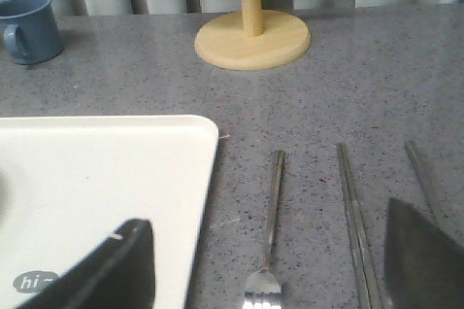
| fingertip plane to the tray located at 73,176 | 28.2 centimeters |
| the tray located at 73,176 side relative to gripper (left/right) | left |
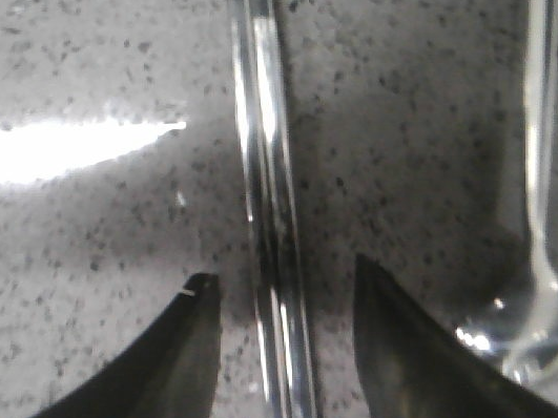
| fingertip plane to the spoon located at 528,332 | 2.2 centimeters |
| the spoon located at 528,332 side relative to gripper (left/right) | right |
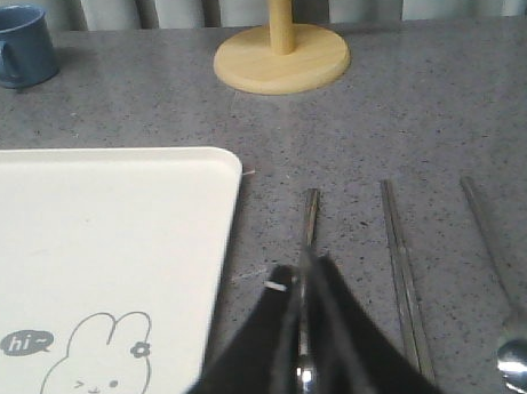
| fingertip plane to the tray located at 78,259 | 24.3 centimeters |
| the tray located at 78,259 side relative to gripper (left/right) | left |
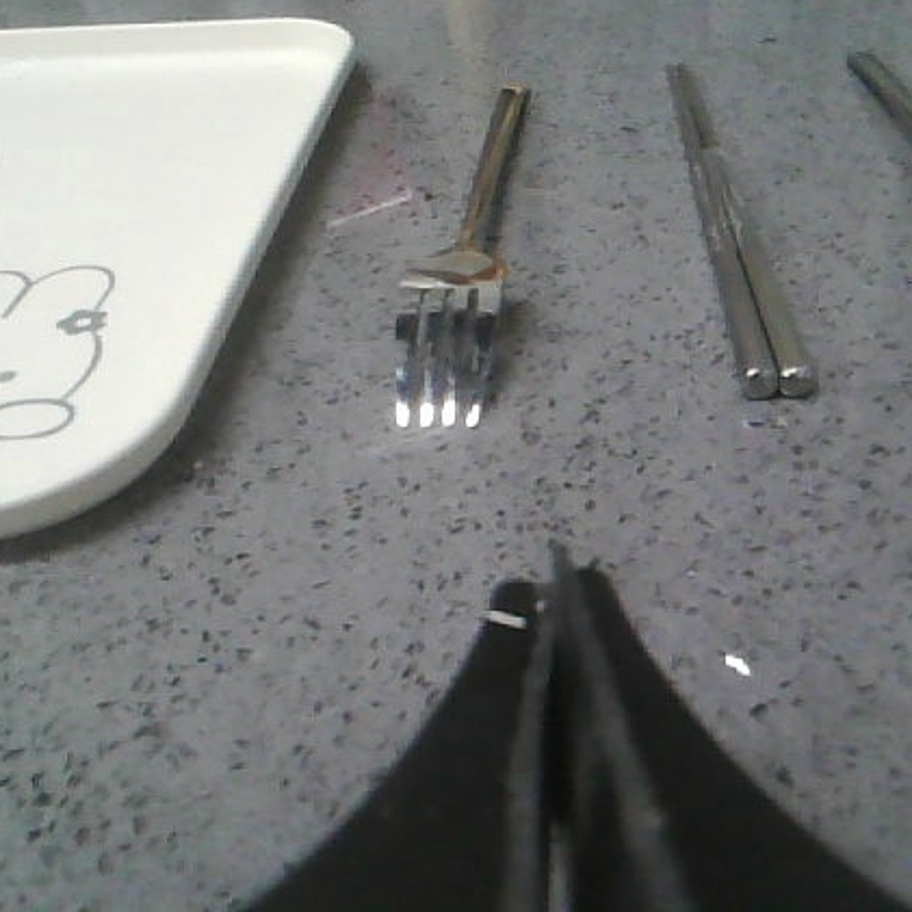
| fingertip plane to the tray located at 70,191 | 21.9 centimeters |
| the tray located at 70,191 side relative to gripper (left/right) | left |
